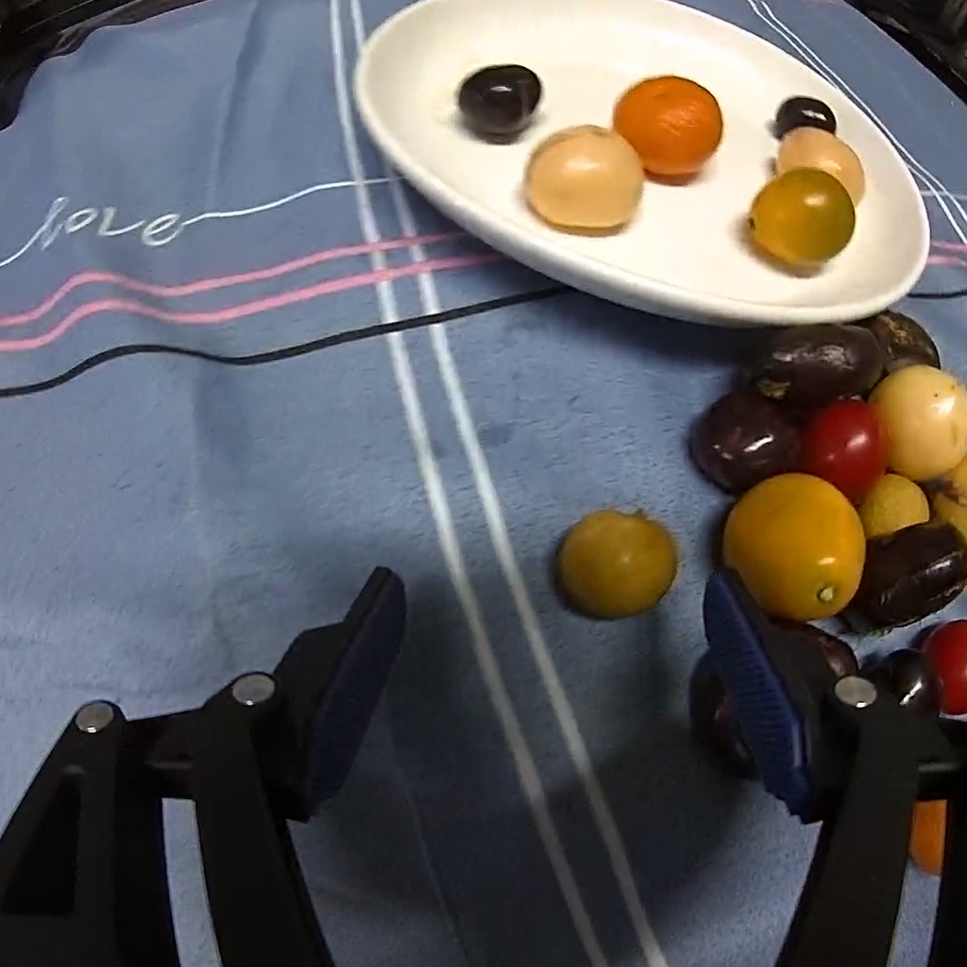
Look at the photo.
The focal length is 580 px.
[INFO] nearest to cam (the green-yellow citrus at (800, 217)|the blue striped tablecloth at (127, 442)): the blue striped tablecloth
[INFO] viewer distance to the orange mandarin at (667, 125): 19.6cm
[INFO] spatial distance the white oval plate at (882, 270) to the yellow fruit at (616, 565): 16.3cm
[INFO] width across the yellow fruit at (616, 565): 3.0cm
